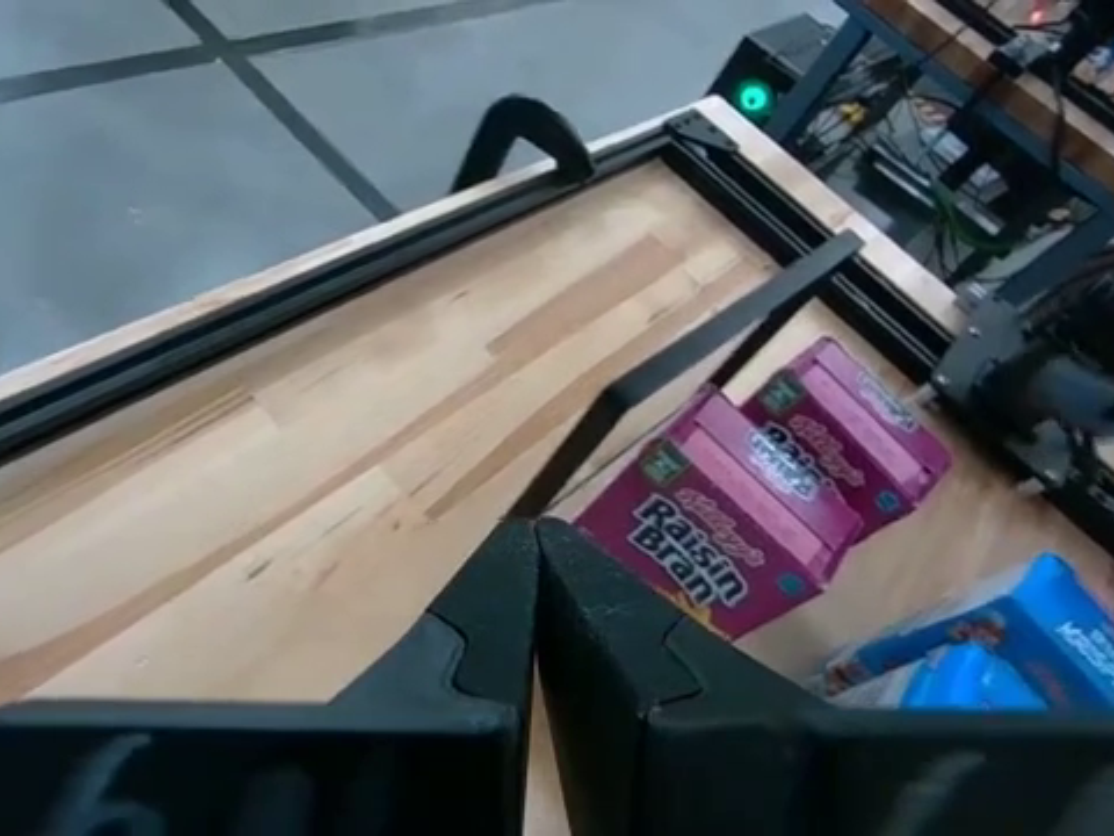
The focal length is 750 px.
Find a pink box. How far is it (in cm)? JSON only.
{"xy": [722, 521], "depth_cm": 25.7}
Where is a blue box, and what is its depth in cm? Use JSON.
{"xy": [1026, 614], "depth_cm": 27.3}
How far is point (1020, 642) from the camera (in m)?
0.277
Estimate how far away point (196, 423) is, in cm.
38.9
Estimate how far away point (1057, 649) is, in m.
0.268
